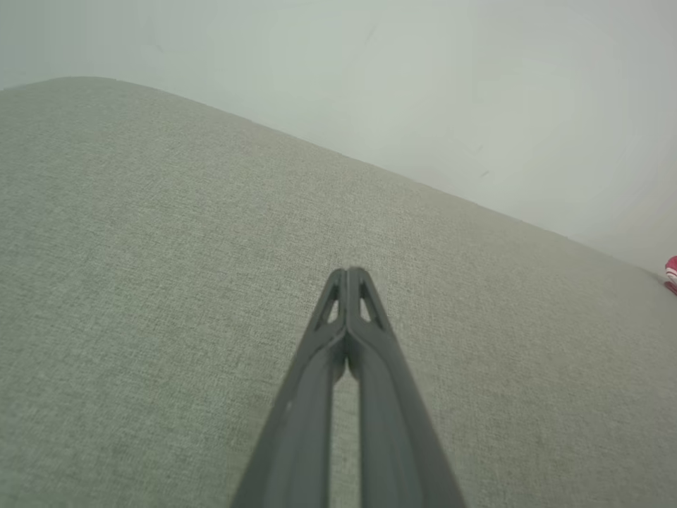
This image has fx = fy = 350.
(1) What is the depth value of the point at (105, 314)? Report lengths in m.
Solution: 0.169
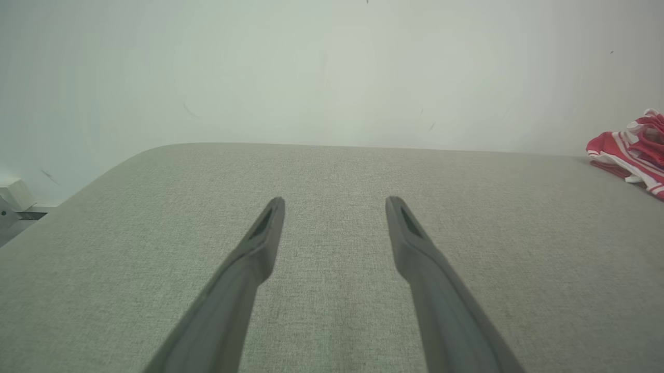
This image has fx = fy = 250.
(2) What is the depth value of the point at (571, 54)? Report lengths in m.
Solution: 0.541
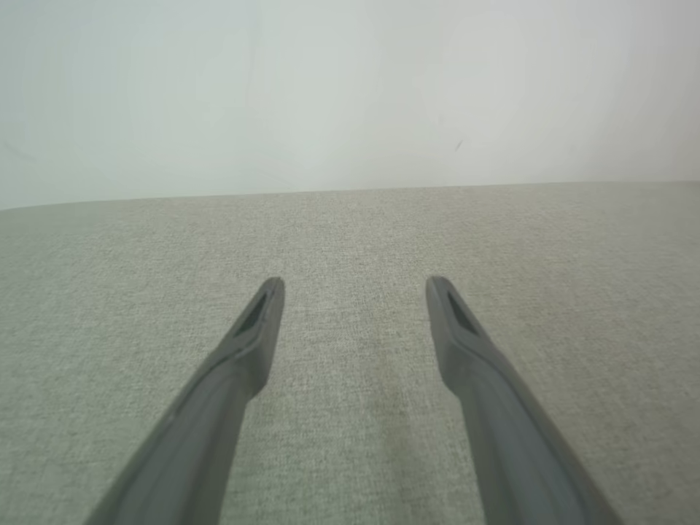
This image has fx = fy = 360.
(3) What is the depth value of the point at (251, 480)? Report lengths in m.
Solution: 0.120
